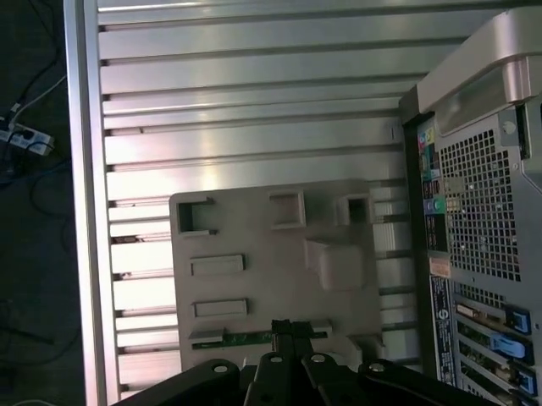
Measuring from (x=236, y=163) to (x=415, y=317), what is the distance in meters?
0.26

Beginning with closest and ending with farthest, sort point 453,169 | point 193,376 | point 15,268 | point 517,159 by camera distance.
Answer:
point 193,376, point 517,159, point 453,169, point 15,268

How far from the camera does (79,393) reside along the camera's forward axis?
1150 millimetres

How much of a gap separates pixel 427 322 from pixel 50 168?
1.28 m

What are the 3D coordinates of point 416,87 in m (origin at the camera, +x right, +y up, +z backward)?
(0.141, 0.116, -0.321)

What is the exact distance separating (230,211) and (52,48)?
1.28m

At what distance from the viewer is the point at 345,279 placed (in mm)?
224

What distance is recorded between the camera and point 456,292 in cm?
33.8

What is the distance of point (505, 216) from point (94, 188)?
15.15 inches

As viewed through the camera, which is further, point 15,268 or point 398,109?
point 15,268

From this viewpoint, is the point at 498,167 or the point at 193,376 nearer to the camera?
the point at 193,376

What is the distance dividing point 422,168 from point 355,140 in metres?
0.08

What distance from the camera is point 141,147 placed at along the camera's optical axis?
369mm

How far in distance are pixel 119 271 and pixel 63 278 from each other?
0.98 metres

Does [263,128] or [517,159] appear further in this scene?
[263,128]

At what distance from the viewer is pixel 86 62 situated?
1.216ft

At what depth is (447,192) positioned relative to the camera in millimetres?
309

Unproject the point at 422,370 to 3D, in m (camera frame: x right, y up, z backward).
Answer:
(0.166, -0.178, -0.362)

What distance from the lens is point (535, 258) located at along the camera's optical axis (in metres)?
0.21

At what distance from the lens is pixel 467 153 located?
27.5 cm

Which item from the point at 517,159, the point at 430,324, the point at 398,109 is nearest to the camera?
the point at 517,159

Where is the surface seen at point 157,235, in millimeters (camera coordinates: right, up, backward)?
(-123, -30, -367)

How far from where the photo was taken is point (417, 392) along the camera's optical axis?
0.324 ft
